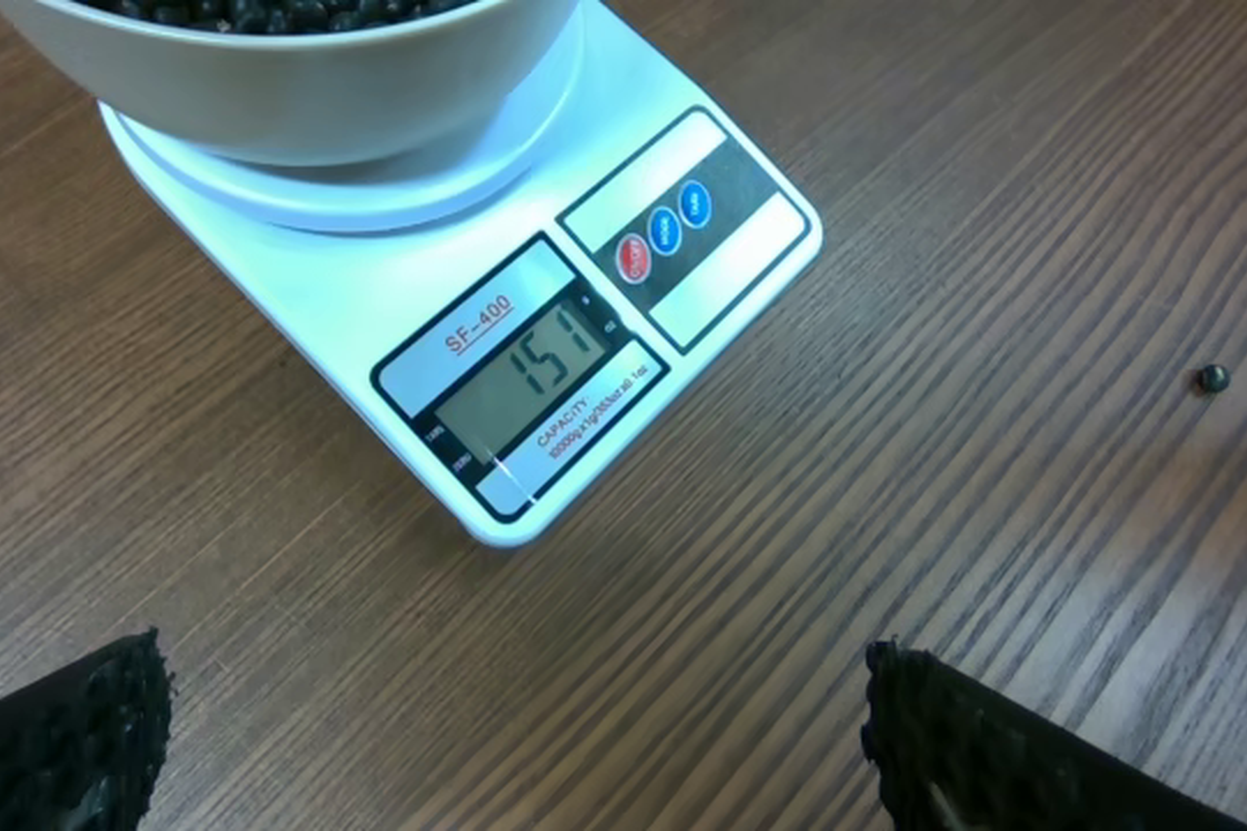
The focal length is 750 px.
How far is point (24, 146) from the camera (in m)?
0.231
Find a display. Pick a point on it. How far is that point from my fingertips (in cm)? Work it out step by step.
Where the fingertips would meet: pixel (527, 683), depth ≈ 9.5 cm
Display: pixel (548, 356), depth ≈ 21.1 cm
Ahead = object depth - fingertip depth = 21.1 - 9.5 = 11.6 cm
Right of the fingertips ≈ 0.5 cm
Down from the fingertips ≈ -5.1 cm
Total distance = √(ahead² + right² + down²) = √(11.6² + 0.5² + (-5.1)²) = 12.7 cm
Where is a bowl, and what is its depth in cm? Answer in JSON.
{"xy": [282, 100], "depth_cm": 14.5}
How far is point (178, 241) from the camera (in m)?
0.229
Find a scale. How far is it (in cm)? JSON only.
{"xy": [513, 275], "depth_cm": 21.4}
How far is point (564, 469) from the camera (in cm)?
20.5
